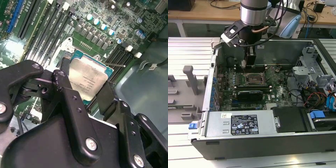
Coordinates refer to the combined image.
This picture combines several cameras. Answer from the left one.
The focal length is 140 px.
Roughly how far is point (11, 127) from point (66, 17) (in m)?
0.274

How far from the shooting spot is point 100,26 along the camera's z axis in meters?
0.221

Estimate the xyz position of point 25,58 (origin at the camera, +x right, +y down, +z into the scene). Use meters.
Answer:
(-0.099, -0.043, 0.232)

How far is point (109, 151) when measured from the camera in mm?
72

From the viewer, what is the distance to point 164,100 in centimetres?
17.9

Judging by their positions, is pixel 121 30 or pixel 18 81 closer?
pixel 18 81

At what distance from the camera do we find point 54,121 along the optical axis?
0.071 meters

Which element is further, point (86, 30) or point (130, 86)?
point (130, 86)

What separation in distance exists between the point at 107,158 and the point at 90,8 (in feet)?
0.672

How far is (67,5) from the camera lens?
18.7 cm

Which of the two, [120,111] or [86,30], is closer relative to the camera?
[120,111]

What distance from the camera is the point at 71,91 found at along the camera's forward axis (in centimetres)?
8.8

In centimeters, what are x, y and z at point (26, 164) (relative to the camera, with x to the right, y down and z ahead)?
(-2.0, 2.8, 4.8)

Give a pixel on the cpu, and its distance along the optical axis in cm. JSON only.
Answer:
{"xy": [88, 78], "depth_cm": 14.6}

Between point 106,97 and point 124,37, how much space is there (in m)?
0.139

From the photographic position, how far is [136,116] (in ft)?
0.380

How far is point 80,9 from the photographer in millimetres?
208
